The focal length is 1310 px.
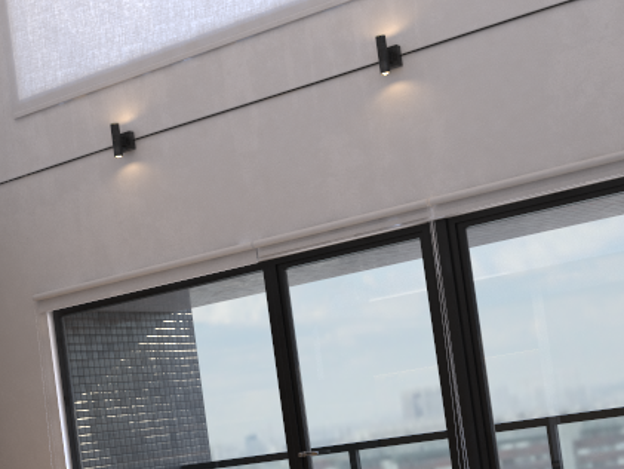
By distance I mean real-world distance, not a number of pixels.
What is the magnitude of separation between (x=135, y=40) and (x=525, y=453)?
3179 millimetres

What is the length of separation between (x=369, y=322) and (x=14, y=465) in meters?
2.58

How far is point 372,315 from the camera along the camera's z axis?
666 cm

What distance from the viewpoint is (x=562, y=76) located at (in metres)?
6.11

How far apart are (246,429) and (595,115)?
2470 millimetres

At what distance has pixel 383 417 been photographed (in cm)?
659

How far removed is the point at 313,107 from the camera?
683cm

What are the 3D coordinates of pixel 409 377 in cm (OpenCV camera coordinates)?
(49, 71, 653)

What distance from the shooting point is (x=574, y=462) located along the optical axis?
6036mm

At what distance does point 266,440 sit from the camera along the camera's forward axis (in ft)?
22.8

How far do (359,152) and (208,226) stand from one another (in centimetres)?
100

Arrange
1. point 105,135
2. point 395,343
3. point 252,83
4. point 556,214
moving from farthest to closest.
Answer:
1. point 105,135
2. point 252,83
3. point 395,343
4. point 556,214

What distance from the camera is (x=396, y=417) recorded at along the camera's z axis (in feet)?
21.5

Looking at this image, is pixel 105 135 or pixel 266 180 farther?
pixel 105 135

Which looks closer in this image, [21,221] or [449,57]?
[449,57]

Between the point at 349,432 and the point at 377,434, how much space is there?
0.54 ft

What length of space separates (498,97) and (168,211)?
2.02m

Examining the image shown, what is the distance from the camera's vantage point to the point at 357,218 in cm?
659

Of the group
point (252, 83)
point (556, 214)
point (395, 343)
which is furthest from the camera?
point (252, 83)

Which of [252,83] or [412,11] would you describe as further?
[252,83]

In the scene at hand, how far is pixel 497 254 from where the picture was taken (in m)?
6.32

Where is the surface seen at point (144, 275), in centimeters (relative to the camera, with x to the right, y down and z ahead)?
(-94, 23, 736)

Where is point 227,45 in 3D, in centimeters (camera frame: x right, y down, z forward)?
(-45, -100, 714)
